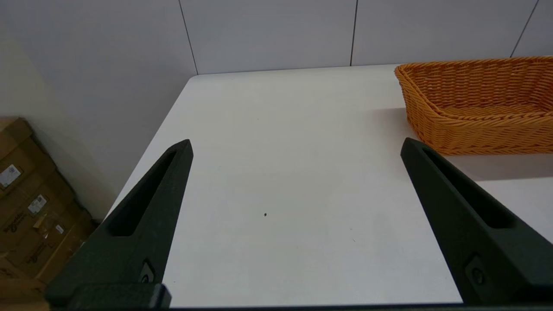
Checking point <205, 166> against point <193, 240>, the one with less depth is point <193, 240>.
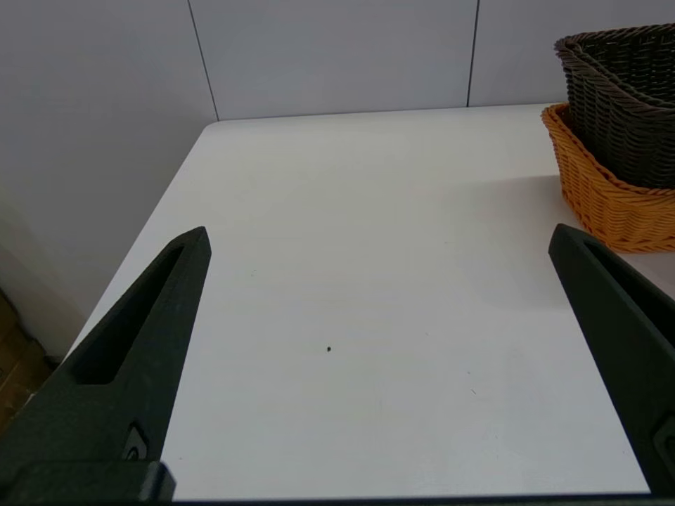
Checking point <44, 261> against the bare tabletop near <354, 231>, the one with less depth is the bare tabletop near <354, 231>.
